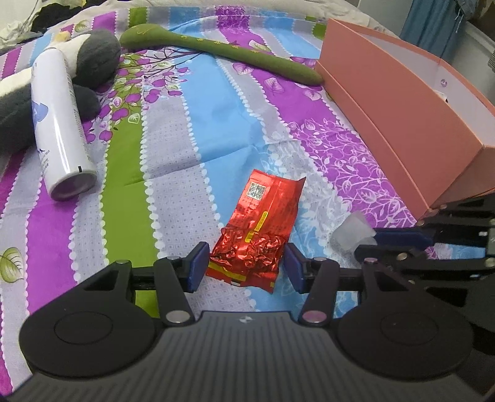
**Question:** If you ran np.fliplr on the photo, which side would the long green plush appear on, left or right?
**Answer:** right

**Question:** The arm must reach the long green plush, starting from the red foil packet at (244, 257); which direction across the image is that, left or right?
**Answer:** left

**Question:** Sorting objects by depth in ascending order, with depth measured from the camera, which comes first, the red foil packet at (244, 257) or the long green plush?
**Answer:** the red foil packet

**Question:** Suppose both were swapped for identical balls at the same spots. Which ball would appear tinier, the red foil packet at (244, 257) or the long green plush?
**Answer:** the long green plush

**Question:** Does the pink box at (433, 148) fall inside the left half of the frame?
**Answer:** no

**Question:** Which border of the frame, right or left, lies furthest from the pink box at (433, 148)?
**Answer:** left

